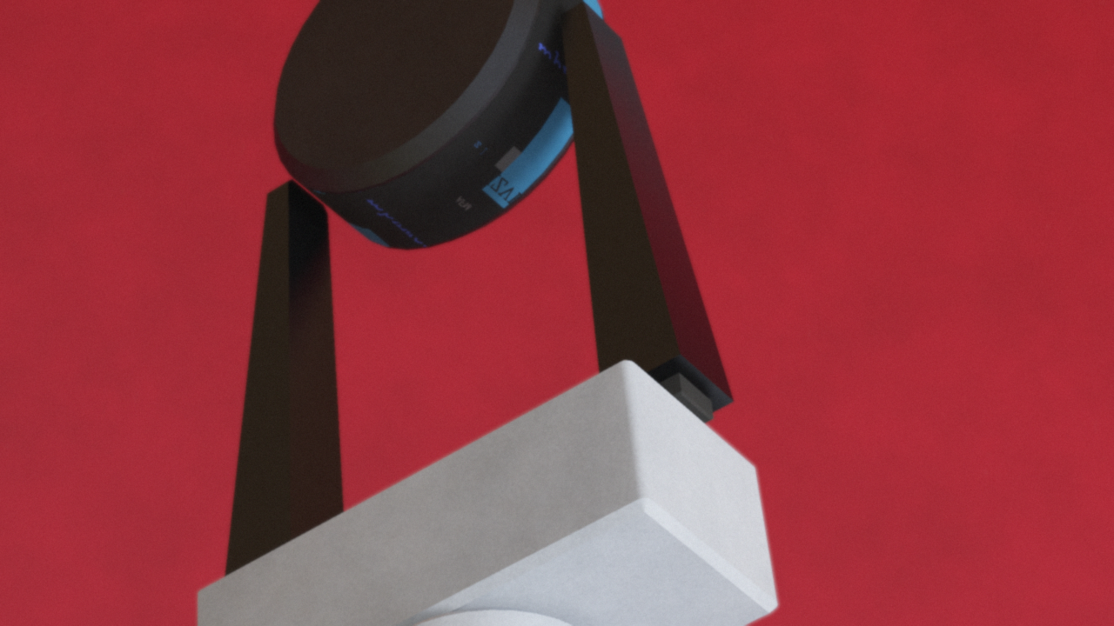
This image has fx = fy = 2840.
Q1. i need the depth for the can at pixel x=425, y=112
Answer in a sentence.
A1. Judging by eye, the can at pixel x=425, y=112 is 0.675 metres from the camera.

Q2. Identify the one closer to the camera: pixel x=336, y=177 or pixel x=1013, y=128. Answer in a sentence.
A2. Between pixel x=336, y=177 and pixel x=1013, y=128, the one that comes first in depth is pixel x=336, y=177.

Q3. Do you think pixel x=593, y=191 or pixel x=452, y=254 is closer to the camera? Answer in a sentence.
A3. For pixel x=593, y=191 versus pixel x=452, y=254, closer to the camera is pixel x=593, y=191.

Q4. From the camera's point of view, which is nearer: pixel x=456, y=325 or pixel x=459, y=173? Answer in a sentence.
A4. Between pixel x=456, y=325 and pixel x=459, y=173, the one more in the foreground is pixel x=459, y=173.

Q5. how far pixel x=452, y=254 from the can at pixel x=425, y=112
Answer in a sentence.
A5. The straight-line distance between pixel x=452, y=254 and the can at pixel x=425, y=112 is 0.813 metres.

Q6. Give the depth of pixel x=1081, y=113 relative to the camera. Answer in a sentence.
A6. The estimated depth of pixel x=1081, y=113 from the camera is 1.580 metres.

